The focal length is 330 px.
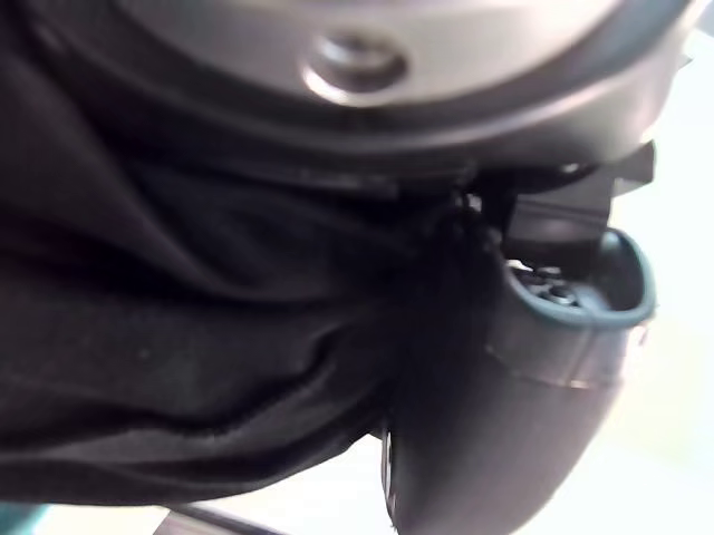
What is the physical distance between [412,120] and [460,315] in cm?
3.5

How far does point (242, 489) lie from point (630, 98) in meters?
0.111

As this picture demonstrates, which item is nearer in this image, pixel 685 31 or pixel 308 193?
pixel 685 31

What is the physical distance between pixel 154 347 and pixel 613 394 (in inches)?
3.31

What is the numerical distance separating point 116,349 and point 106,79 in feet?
0.156

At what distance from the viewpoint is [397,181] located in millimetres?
61

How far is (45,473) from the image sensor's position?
0.071m

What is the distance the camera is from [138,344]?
67 millimetres

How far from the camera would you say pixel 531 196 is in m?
0.056

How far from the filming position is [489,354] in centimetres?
5.7

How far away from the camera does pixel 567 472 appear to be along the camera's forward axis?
63 mm

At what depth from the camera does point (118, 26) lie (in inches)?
1.69

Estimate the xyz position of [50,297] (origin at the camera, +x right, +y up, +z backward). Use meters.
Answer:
(-0.058, -0.002, -0.060)

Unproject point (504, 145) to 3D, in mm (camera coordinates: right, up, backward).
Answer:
(21, 23, -53)

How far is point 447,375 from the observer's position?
6.5 centimetres

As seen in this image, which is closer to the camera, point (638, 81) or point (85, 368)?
point (638, 81)

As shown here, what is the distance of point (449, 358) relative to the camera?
6.5cm

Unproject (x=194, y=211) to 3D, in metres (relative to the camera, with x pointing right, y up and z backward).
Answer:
(-0.033, 0.014, -0.063)

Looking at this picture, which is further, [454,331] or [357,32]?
[454,331]

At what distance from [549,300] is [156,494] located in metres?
0.098

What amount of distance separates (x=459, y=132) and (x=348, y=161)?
0.018 metres
